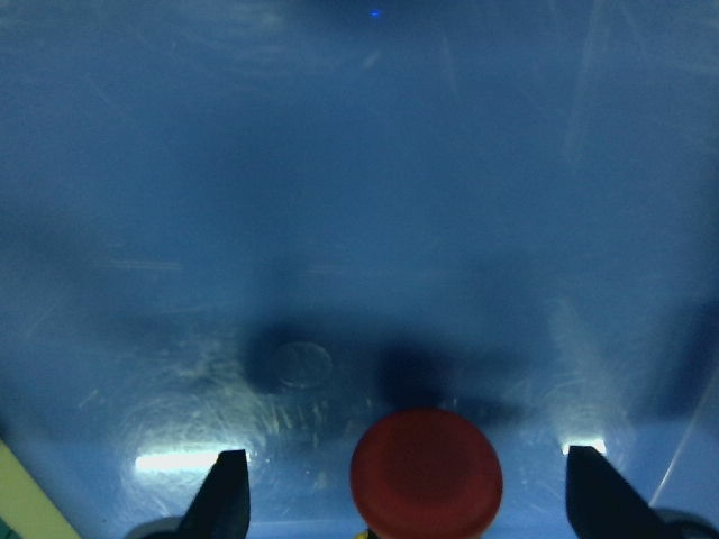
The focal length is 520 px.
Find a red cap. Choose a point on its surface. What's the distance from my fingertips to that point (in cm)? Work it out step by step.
Where the fingertips would meet: pixel (403, 458), depth ≈ 16.0 cm
Red cap: pixel (425, 476), depth ≈ 13.1 cm
Ahead = object depth − fingertip depth = 13.1 − 16.0 = -2.9 cm
Right of the fingertips ≈ 0.3 cm
Down from the fingertips ≈ -0.6 cm
Total distance = √(ahead² + right² + down²) = √((-2.9)² + 0.3² + (-0.6)²) = 3.0 cm
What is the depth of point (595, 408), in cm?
15.2
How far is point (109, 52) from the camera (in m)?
0.097
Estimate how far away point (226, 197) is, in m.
0.113
